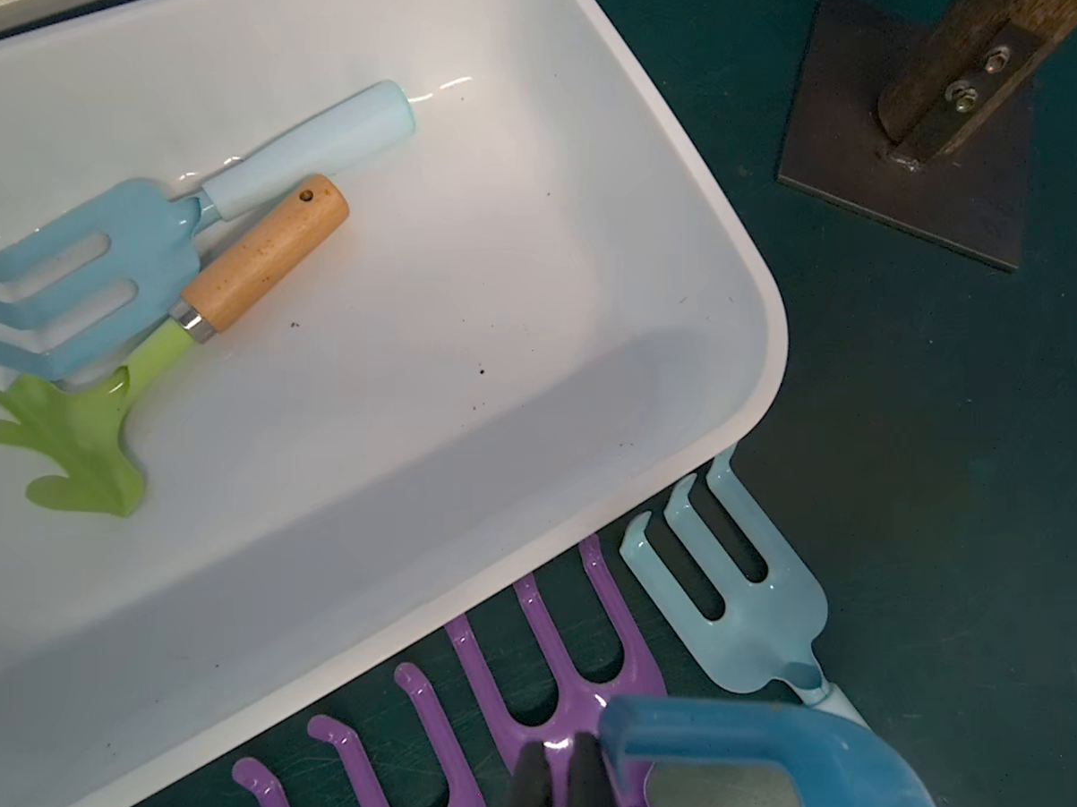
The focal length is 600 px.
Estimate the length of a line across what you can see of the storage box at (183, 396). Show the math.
True size ≈ 24.3 cm
Edges: (69, 21), (281, 718)
Size in pixels = √((281 - 69)² + (718 - 21)²) = 729 px
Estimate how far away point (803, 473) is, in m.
0.282
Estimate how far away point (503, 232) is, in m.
0.296
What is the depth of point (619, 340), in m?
0.287
